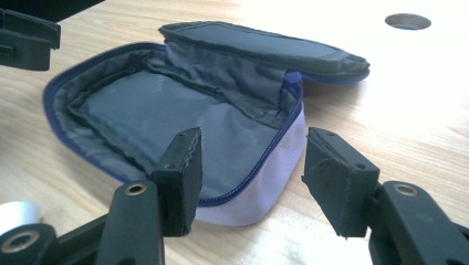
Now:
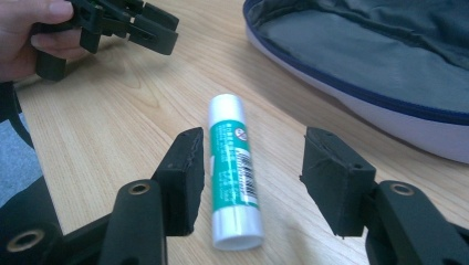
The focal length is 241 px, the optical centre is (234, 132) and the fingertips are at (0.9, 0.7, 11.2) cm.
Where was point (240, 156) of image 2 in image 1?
out of view
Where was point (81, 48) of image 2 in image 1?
out of view
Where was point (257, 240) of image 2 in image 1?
out of view
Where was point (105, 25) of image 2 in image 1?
out of view
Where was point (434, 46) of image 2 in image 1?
[232, 101]
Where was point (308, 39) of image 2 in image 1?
[131, 105]
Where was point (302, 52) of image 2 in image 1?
[120, 124]
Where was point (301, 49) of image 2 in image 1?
[122, 118]
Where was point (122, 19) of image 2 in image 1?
out of view
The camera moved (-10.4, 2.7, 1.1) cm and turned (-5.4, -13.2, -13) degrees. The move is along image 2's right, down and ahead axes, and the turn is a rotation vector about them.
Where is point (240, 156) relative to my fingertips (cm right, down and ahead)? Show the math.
Same point in image 1: out of view, so can't triangulate
Depth ≈ 13.6 cm
Right of the camera = (x − centre x) × depth ÷ focal length = (240 − 234) × 13.6 ÷ 241 = 0.3 cm
Down from the camera = (y − centre y) × depth ÷ focal length = (156 − 132) × 13.6 ÷ 241 = 1.4 cm
Offset = (right, down, depth) − fingertips = (0.3, 1.4, 13.6) − (0.9, 0.7, 11.2) = (-0.6, 0.7, 2.4) cm
Is that point where the fingertips would close? no
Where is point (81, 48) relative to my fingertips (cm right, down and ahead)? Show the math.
Same point in image 1: out of view, so can't triangulate
Depth ≈ 23.8 cm
Right of the camera = (x − centre x) × depth ÷ focal length = (81 − 234) × 23.8 ÷ 241 = -15.1 cm
Down from the camera = (y − centre y) × depth ÷ focal length = (48 − 132) × 23.8 ÷ 241 = -8.3 cm
Offset = (right, down, depth) − fingertips = (-15.1, -8.3, 23.8) − (0.9, 0.7, 11.2) = (-16.0, -9.0, 12.6) cm
Is that point where the fingertips would close? no
